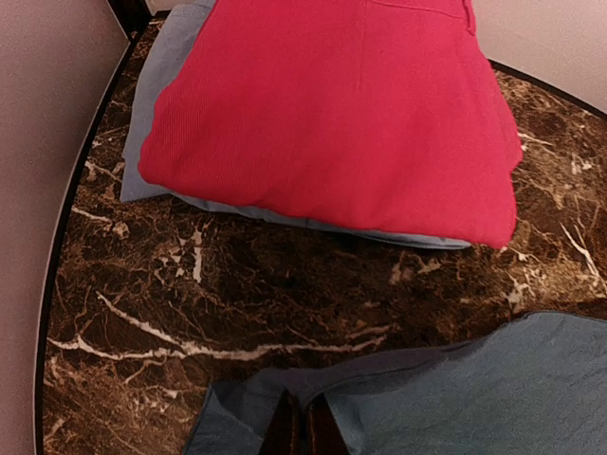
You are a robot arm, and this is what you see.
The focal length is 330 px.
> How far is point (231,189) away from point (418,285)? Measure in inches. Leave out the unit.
6.1
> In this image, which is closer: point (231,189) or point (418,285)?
point (231,189)
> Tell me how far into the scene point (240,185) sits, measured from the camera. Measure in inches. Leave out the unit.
7.0
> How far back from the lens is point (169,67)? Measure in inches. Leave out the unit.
8.7
